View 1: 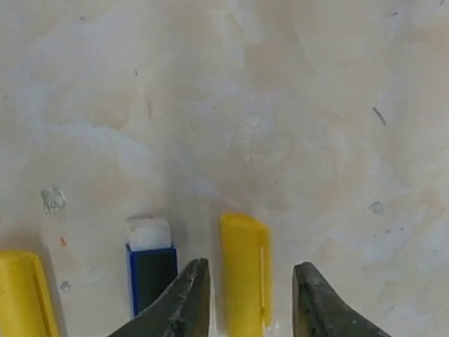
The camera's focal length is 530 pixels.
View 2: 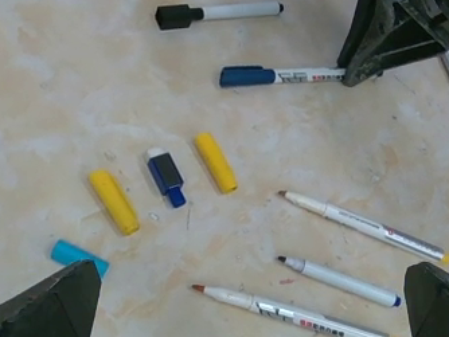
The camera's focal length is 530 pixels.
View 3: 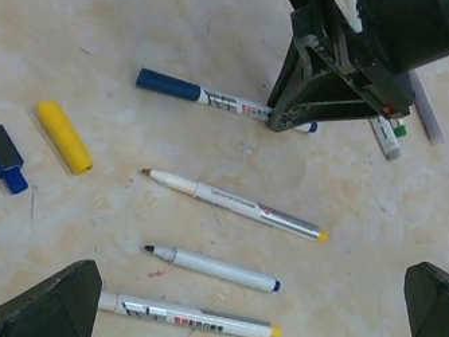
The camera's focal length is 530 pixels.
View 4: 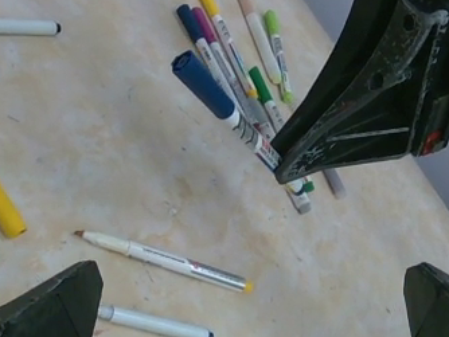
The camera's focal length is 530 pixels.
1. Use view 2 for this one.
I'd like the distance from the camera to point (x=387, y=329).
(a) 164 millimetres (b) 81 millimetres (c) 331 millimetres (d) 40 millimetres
(c)
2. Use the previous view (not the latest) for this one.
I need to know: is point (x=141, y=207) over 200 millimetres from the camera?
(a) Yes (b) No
(a)
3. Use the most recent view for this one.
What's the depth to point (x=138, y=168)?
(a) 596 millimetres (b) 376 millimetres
(b)
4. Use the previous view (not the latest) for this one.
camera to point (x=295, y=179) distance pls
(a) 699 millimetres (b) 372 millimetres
(b)
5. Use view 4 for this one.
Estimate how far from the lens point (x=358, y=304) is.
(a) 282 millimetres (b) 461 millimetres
(b)
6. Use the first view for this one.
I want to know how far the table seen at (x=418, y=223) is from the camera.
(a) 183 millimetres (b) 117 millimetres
(a)
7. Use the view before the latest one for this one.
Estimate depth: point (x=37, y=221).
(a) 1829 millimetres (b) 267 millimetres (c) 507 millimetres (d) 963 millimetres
(b)
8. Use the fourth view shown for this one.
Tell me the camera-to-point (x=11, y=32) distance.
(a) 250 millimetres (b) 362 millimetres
(b)
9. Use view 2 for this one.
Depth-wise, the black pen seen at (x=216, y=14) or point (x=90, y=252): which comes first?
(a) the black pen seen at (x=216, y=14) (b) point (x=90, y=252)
(b)
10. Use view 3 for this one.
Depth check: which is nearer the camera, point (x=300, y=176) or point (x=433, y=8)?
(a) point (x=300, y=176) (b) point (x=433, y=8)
(b)
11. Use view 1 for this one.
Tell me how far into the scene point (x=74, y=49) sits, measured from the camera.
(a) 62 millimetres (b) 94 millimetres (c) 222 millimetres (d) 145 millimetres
(d)
